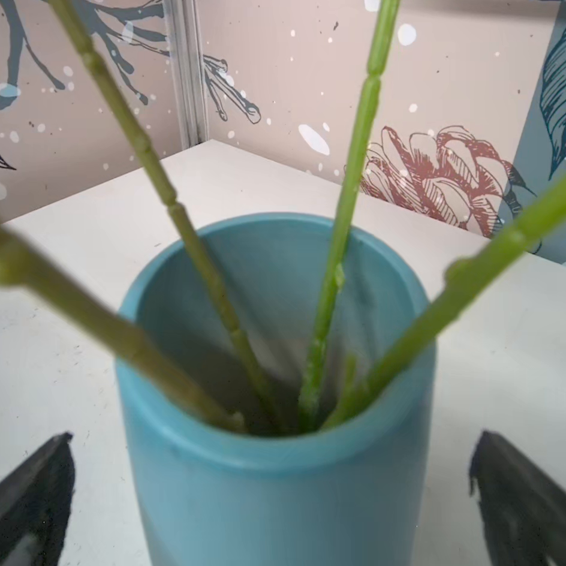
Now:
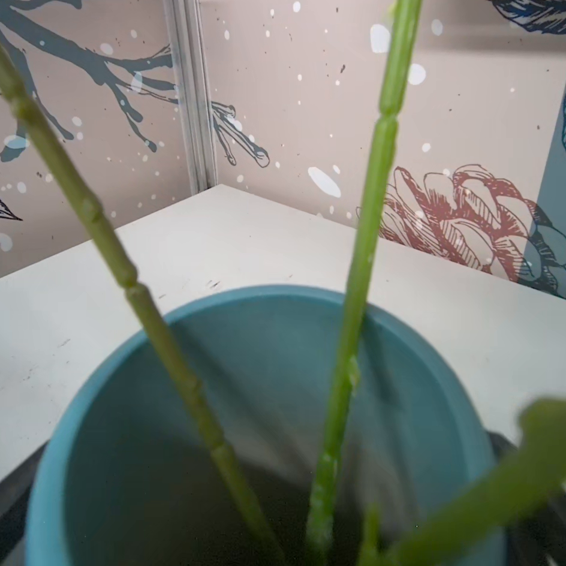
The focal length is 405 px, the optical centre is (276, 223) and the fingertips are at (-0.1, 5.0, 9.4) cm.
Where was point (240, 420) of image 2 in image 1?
[248, 321]
